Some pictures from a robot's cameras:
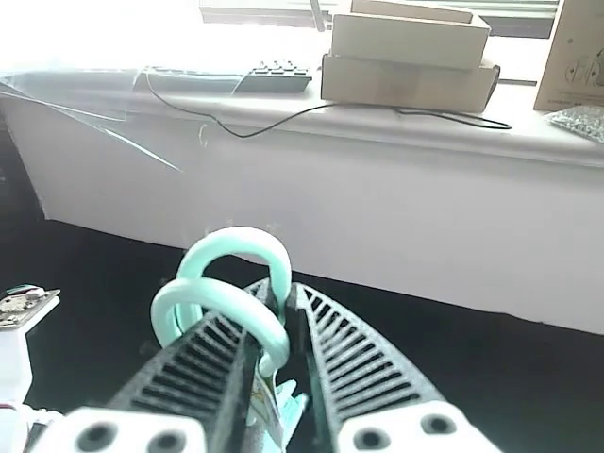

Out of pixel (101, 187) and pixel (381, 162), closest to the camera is pixel (381, 162).
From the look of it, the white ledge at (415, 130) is 45.5 centimeters from the camera.
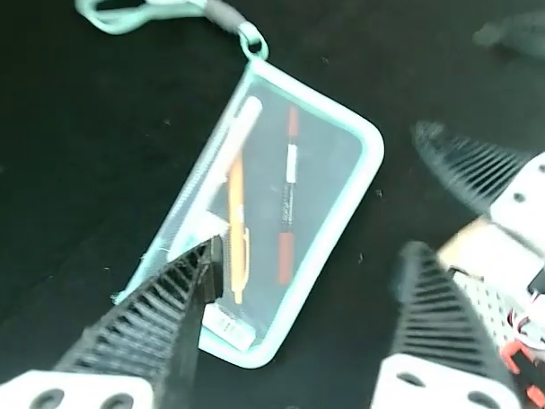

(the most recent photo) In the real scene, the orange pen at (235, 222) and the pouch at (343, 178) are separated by 10.4 centimeters, point to point.
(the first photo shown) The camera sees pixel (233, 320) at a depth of 11.4 centimeters.
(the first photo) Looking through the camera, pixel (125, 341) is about 57.5 centimeters away.
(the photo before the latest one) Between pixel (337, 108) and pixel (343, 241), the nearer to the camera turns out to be pixel (337, 108).
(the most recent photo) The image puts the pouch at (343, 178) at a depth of 35.7 centimeters.
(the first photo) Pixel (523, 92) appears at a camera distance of 52.2 centimeters.
